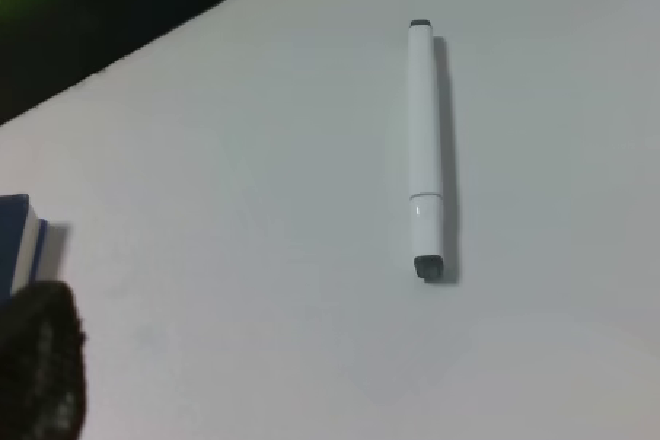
Distance from the claw tips to the slim white pen seen at (423, 149) is estimated at 0.316 m.
